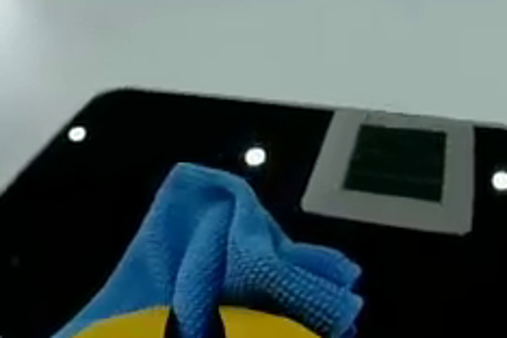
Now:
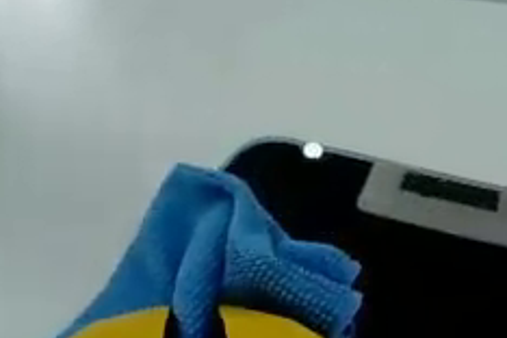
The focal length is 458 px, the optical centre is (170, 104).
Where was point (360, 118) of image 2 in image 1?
[200, 72]
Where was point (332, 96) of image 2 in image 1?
[182, 60]
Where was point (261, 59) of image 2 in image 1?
[135, 41]
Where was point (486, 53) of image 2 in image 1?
[318, 18]
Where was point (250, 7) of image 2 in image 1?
[136, 5]
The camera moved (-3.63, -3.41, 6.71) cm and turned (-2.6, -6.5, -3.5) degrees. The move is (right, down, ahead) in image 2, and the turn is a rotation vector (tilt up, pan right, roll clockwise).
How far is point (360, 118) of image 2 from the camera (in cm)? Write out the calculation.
Match in image 1: (200, 72)
Lens distortion: too large to triangulate
Estimated depth ≈ 19.1 cm
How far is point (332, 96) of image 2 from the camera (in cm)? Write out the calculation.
Match in image 1: (182, 60)
Lens distortion: too large to triangulate
Estimated depth ≈ 20.9 cm
